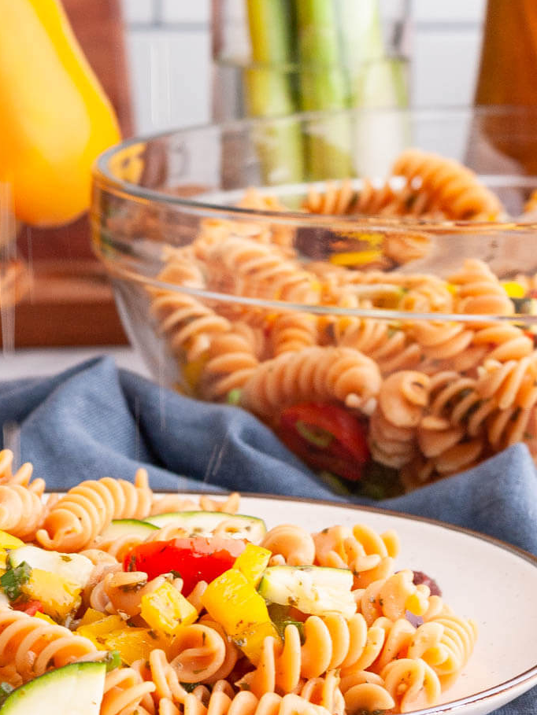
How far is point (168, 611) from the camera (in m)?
1.446
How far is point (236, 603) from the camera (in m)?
1.475
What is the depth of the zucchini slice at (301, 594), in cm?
152.1
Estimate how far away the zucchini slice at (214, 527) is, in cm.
172.4
